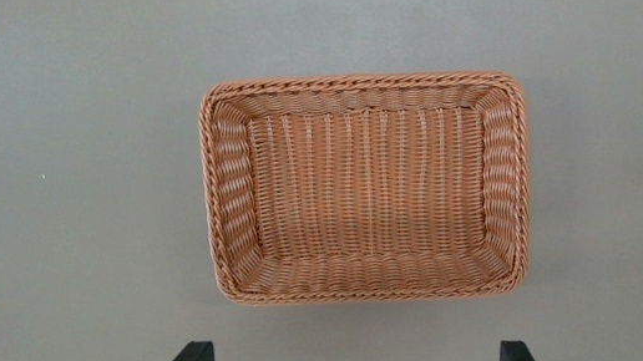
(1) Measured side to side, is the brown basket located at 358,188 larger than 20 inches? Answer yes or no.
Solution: no
